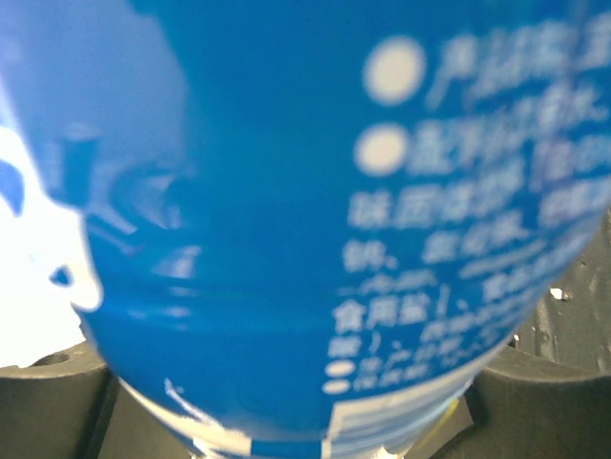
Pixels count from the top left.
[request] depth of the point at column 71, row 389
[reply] 6.0 cm
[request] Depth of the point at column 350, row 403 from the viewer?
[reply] 6.2 cm
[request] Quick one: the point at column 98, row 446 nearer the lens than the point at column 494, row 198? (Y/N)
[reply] N
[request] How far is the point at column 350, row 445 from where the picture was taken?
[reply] 7.2 cm
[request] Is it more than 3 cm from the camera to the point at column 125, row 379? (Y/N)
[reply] Y
